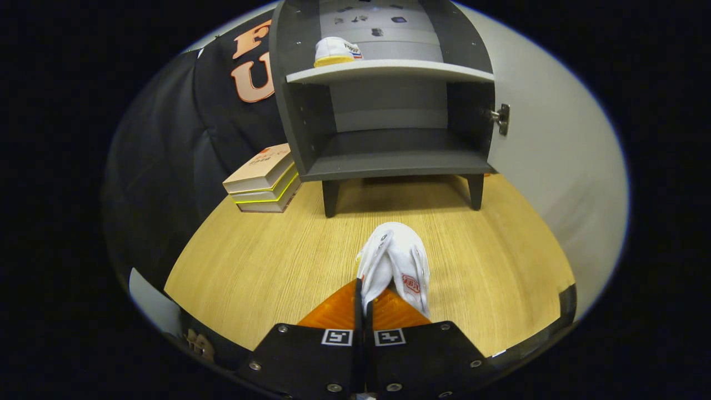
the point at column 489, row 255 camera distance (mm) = 214
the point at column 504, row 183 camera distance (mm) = 355
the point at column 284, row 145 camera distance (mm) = 506
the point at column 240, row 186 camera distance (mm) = 364
